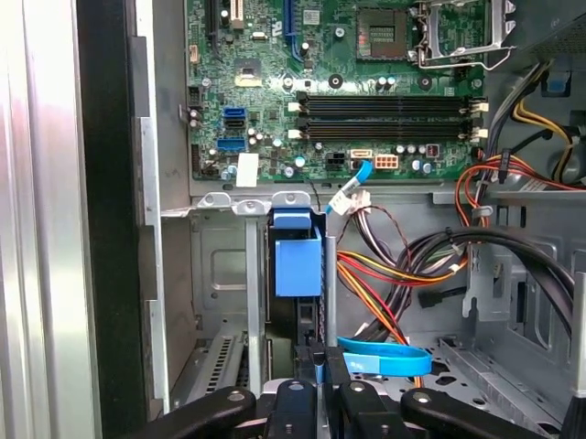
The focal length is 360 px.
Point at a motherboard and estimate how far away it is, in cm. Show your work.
Pixel: (314, 86)
Endpoints: (189, 90), (482, 90)
Size in pixels = 482 − 189 = 293 px
Real size ≈ 24.3 cm
Depth = focal length × real size / size in pixels = 360 × 24.3 / 293 = 29.9 cm
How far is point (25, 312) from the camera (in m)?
0.321
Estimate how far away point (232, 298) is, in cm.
32.2
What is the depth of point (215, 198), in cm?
16.0
